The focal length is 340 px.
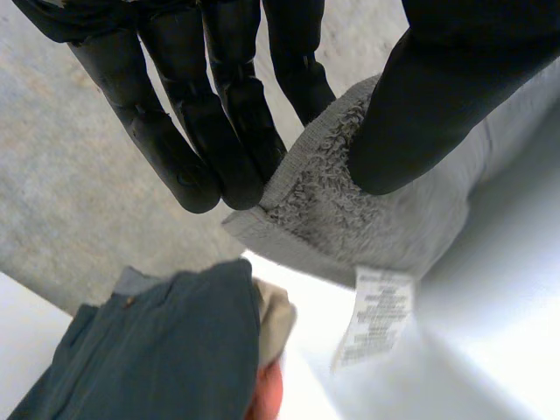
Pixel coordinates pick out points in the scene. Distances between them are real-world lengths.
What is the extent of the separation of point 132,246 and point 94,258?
6.7 cm

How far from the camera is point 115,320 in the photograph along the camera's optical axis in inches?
14.77

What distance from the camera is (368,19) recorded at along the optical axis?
2.209 feet

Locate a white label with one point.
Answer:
(371, 319)

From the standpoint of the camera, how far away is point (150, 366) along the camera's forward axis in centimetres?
29.5

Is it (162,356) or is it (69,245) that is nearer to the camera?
(162,356)

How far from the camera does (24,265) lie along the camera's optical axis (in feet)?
1.875

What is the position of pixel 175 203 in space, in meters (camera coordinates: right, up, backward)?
(-0.188, 0.017, -0.614)

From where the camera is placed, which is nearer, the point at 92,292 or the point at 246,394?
the point at 246,394

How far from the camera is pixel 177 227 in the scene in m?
0.633

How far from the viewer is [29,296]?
22.76 inches

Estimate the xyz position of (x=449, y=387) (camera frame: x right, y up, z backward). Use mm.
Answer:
(114, -118, -231)

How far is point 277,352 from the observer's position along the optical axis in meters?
0.372

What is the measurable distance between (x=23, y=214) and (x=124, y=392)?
418mm

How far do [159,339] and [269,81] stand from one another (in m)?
0.499

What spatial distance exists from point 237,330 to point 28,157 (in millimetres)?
454

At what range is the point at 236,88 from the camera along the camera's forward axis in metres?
0.141

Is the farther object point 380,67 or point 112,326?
point 380,67
